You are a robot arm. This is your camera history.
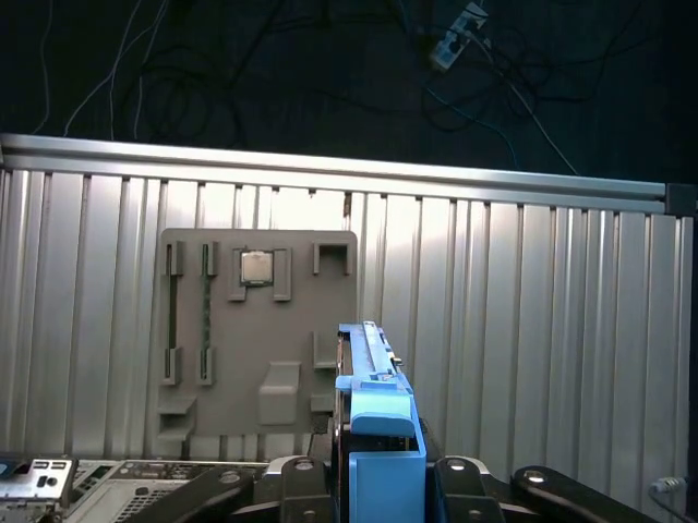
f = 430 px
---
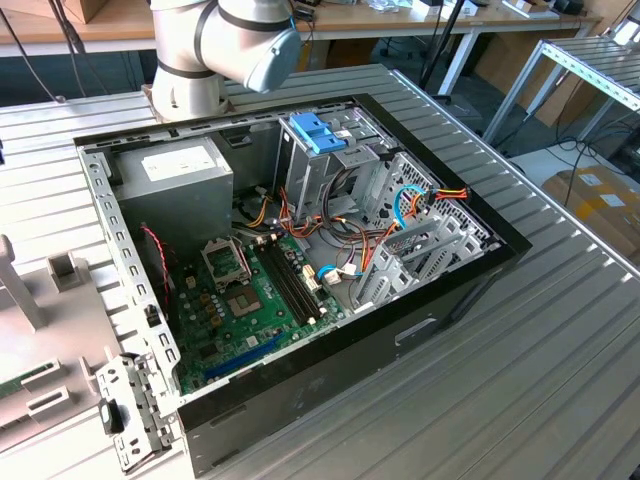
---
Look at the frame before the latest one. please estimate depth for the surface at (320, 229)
~1.6 ft
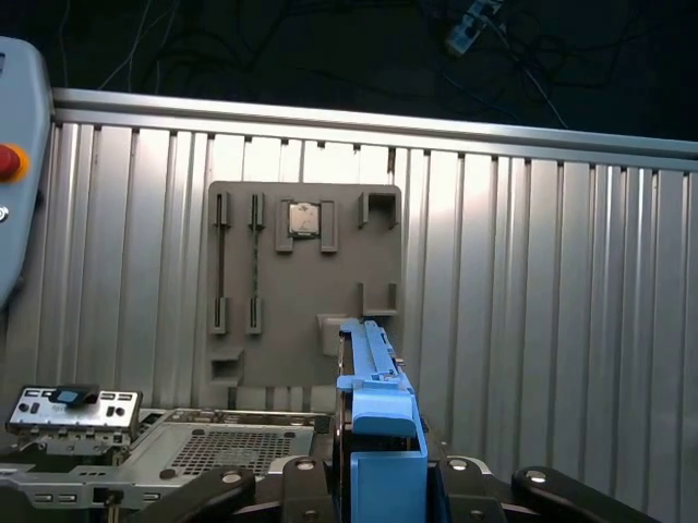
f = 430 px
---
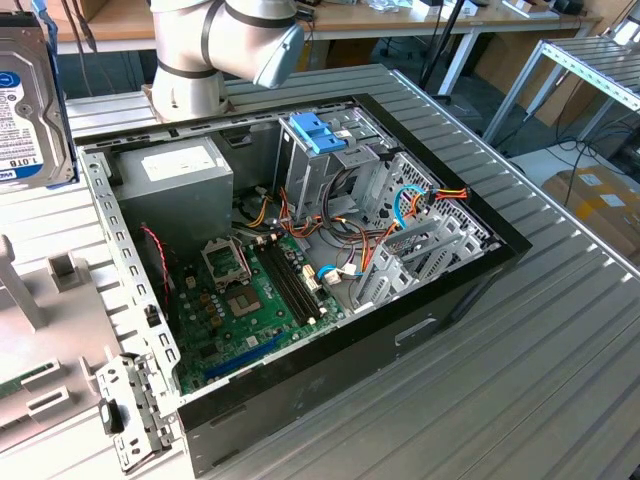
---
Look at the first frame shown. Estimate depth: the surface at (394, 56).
~4.4 ft
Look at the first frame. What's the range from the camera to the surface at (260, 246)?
~1.5 ft
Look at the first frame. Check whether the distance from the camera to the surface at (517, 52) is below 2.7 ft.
no
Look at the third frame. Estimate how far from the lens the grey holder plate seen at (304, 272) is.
~1.5 ft
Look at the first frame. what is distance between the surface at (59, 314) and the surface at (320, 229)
~0.9 ft
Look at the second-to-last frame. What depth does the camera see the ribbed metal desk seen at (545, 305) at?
~1.6 ft
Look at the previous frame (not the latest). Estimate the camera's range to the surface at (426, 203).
~1.6 ft
